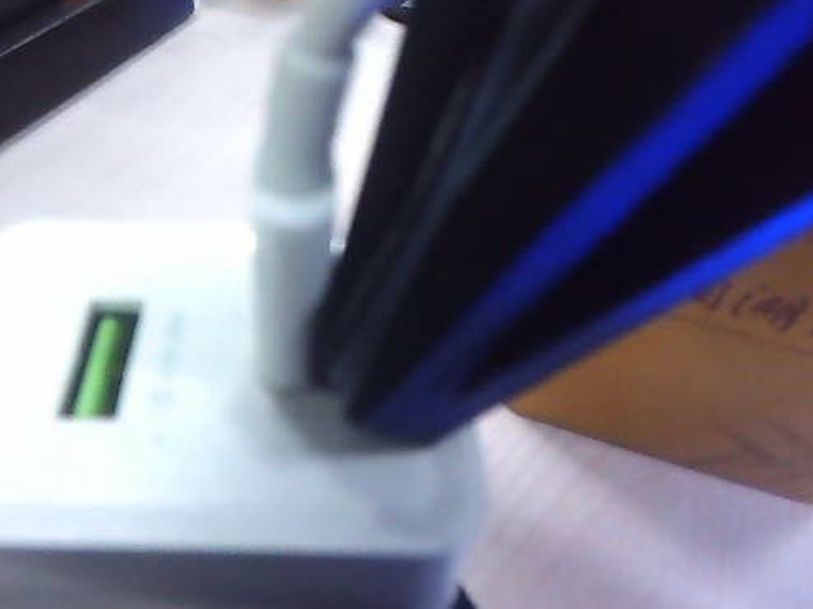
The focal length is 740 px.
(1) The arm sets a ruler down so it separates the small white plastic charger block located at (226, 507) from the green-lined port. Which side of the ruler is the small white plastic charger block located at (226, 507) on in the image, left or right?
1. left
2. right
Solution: 2.
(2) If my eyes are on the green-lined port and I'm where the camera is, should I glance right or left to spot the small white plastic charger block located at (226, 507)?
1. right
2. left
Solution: 1.
